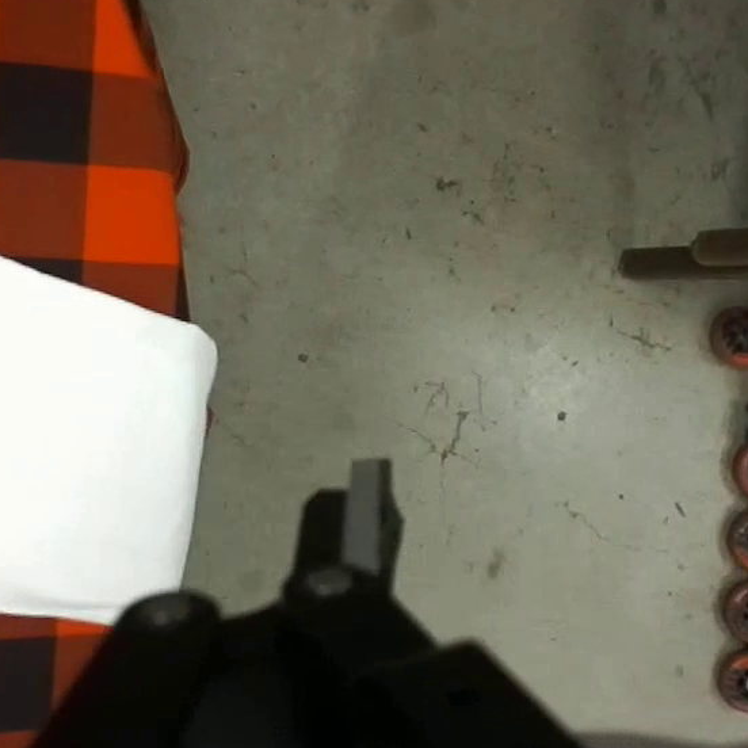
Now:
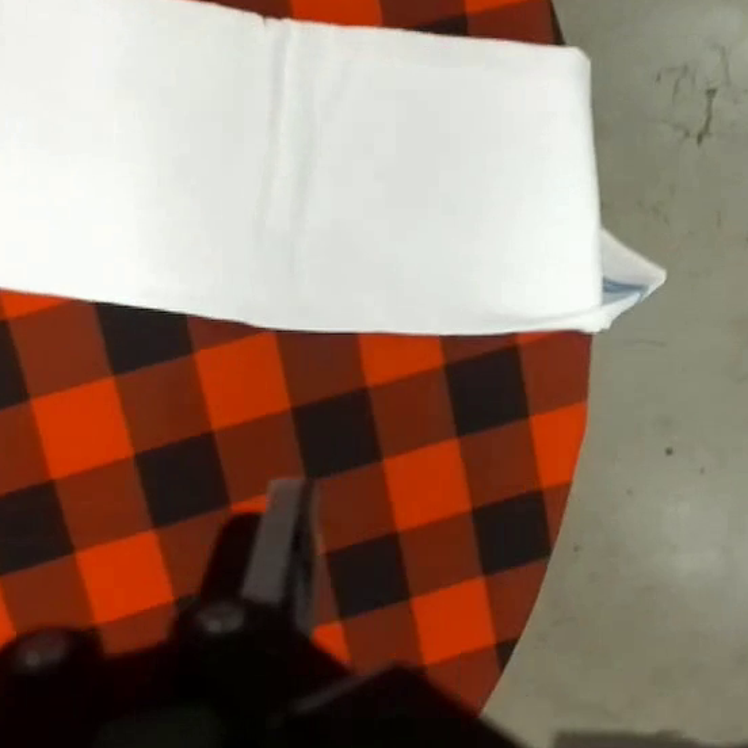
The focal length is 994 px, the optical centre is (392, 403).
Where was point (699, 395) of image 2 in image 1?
hidden
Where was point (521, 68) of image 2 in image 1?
[133, 334]
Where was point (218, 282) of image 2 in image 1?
out of view
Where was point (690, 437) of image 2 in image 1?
out of view
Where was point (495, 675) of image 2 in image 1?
out of view
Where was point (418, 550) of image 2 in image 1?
out of view
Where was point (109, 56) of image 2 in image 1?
out of view
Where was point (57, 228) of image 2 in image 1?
out of view
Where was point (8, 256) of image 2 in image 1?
out of view
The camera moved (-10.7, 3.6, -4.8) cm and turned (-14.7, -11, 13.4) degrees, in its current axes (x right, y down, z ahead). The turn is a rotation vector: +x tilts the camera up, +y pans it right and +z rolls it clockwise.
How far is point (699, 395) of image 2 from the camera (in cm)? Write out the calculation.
In image 1: hidden, so can't triangulate
Depth ≈ 132.6 cm
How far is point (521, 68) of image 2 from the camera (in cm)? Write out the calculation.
In image 1: (133, 334)
Lens distortion: small
Corrected for the turn = (133, 334) rotated by (14.7, 11, -13.4) degrees = (283, 118)
Disparity in x = 283 - 521 = -238 px
Pixels from centre = 283 - 392 = -109 px
Depth = (focal length · move right - pixels from centre · move ahead) / disparity = (994 · (-10.7) - (-109) · (-4.8)) / (-238) = (-10635.8 - 523.2) / (-238) = -11159 / (-238) = 46.9 cm
